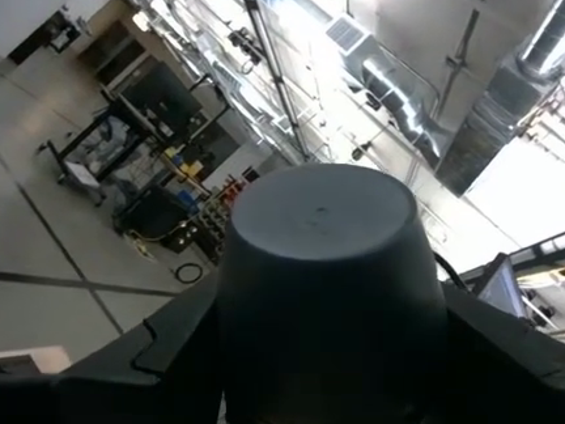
From where the camera sits, does the spot at pixel x=536, y=18 lie nearer than the spot at pixel x=157, y=139? True or false? true
Depth reading at the spot at pixel x=60, y=81? about 5.38 metres
For the spot at pixel x=115, y=118 and the spot at pixel x=84, y=326, how much farther from the camera is the first? about 2.09 metres
In this image, which is closer: the spot at pixel x=124, y=177 or the spot at pixel x=502, y=43? the spot at pixel x=502, y=43
Estimate the true distance between the spot at pixel x=84, y=326 and the spot at pixel x=502, y=43. about 3.30 metres
